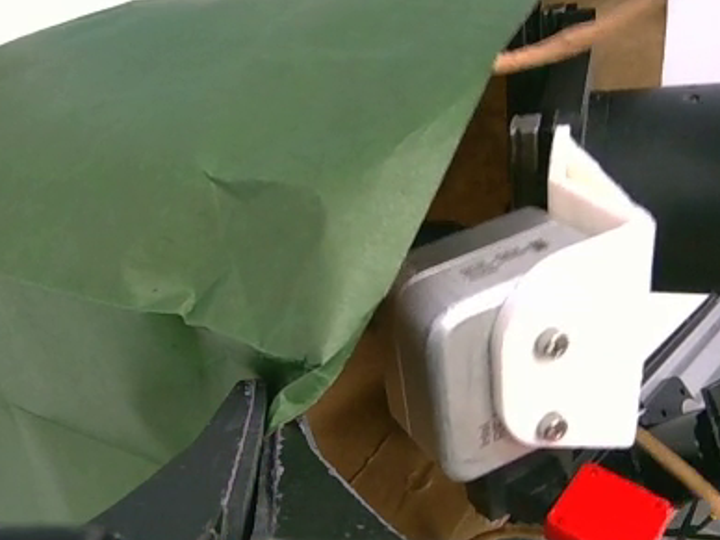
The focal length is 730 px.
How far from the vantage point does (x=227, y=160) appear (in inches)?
5.98

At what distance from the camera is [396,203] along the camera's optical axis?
0.447ft

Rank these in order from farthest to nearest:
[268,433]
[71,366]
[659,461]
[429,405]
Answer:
[659,461] → [71,366] → [429,405] → [268,433]

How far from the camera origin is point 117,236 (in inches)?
6.04

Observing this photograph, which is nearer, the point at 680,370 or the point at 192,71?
the point at 192,71

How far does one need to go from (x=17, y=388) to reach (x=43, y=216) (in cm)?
4.9

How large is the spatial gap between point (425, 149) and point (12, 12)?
388 millimetres

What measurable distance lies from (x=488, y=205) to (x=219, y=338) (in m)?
0.100

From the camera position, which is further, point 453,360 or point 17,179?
point 17,179

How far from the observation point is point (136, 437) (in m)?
0.166

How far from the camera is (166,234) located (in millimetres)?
149

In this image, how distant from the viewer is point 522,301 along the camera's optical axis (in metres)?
0.130

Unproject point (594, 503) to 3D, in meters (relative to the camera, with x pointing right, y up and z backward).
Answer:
(0.047, -0.047, -0.147)

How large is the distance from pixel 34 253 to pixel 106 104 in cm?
4.8

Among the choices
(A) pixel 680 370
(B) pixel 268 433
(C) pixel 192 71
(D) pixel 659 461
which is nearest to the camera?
(B) pixel 268 433

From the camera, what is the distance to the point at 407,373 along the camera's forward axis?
0.470 feet

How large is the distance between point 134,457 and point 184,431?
0.024m

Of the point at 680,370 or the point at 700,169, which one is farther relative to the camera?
the point at 680,370

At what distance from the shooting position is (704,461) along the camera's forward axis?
510mm

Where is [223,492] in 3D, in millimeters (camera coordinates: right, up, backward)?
(-17, -27, -87)

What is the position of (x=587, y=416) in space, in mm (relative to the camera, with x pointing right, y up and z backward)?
(43, -28, -142)

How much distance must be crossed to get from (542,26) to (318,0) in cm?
5.6

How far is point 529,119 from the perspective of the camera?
177 millimetres
